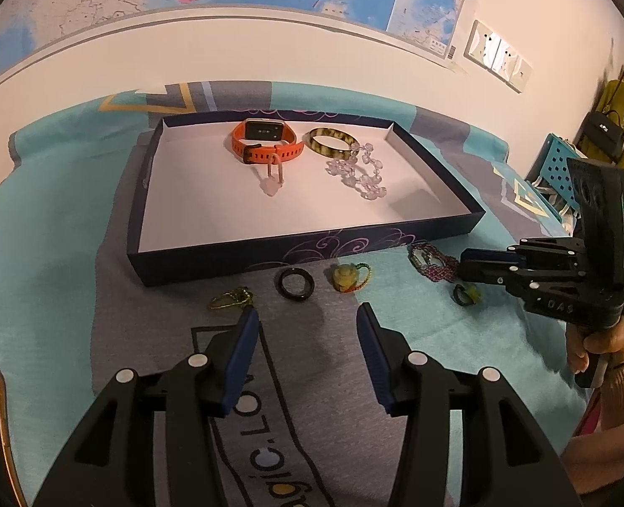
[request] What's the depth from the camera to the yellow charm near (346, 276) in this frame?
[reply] Approx. 6.4 inches.
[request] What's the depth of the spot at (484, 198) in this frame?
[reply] Approx. 11.8 inches.
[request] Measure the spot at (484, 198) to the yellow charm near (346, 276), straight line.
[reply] Approx. 10.9 inches.
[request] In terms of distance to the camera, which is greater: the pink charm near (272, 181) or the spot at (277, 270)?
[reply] The pink charm near (272, 181).
